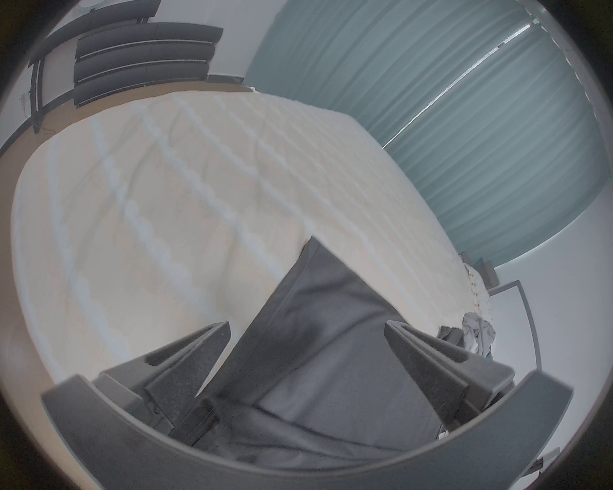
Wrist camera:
### How far away does the spot at pixel <189, 298> sit from the point where this was shot?
A. 4.6in
B. 10.1in
A.

### How far is the spot at pixel <267, 309> from me, looking through this camera?
A. 23.5in
B. 5.9in
C. 11.7in
D. 47.0in
B.

### Work out how far the spot at pixel <218, 103> is from the camera's viewpoint.
A. 3.3in
B. 9.7in
C. 5.6in
B.

### What is the depth value of the spot at pixel <317, 379>?
A. 5.4in
B. 2.9in
A.

### Check: the spot at pixel <359, 388> nearer than 4.7in to camera?
A. No
B. Yes
A.

